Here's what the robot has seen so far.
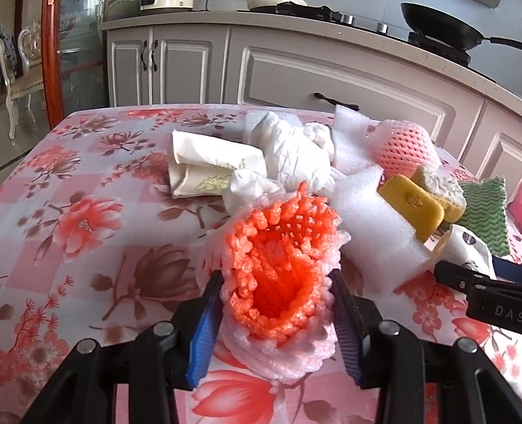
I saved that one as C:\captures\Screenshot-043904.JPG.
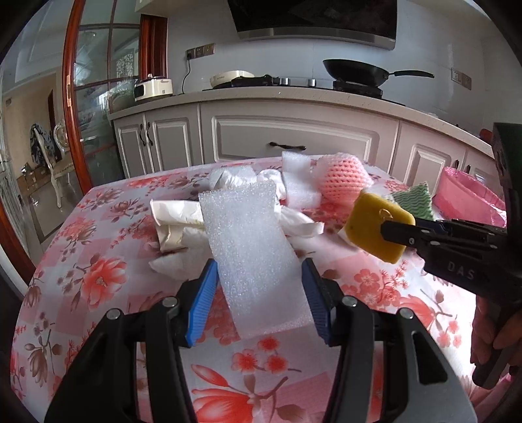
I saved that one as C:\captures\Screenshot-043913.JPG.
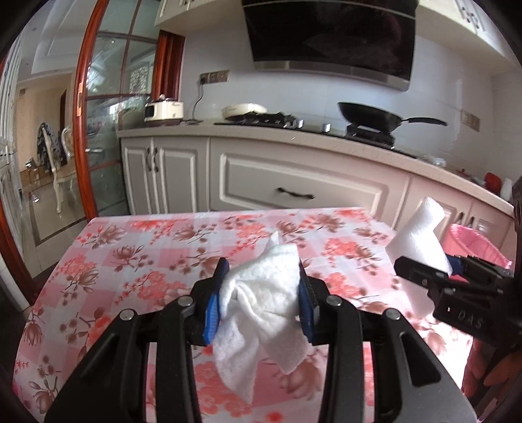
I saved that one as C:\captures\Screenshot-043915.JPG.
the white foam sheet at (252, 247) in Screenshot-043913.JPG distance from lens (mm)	125
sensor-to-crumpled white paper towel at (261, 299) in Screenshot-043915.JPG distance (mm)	93
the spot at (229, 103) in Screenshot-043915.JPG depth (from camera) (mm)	1213
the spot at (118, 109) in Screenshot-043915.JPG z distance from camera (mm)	1051
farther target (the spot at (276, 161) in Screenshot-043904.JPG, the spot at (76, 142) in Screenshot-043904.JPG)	spot at (76, 142) in Screenshot-043904.JPG
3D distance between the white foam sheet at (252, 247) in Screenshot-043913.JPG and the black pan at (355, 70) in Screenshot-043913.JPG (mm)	821
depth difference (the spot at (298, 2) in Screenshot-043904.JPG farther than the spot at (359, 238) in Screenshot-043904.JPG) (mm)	632
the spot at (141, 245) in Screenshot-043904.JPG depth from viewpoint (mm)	209
